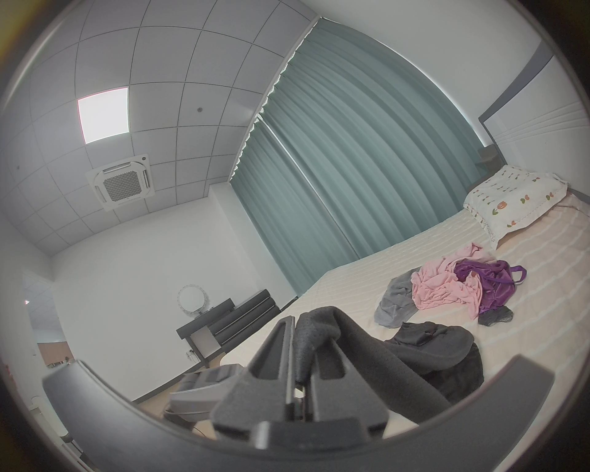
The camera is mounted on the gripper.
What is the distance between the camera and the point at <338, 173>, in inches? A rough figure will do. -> 65 in
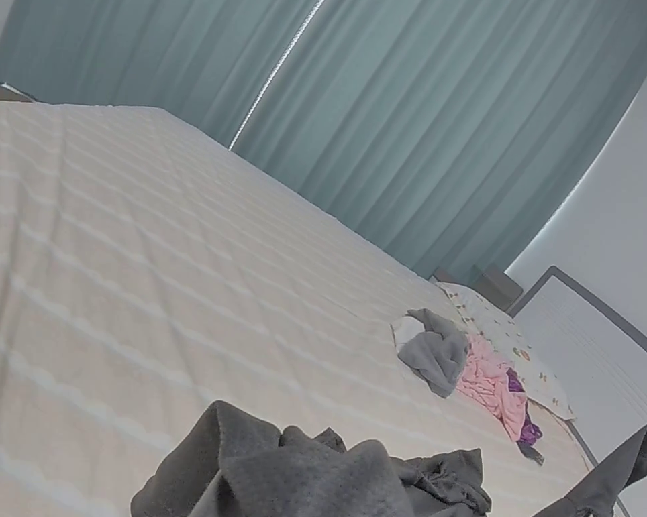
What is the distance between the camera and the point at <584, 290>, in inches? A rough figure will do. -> 55 in
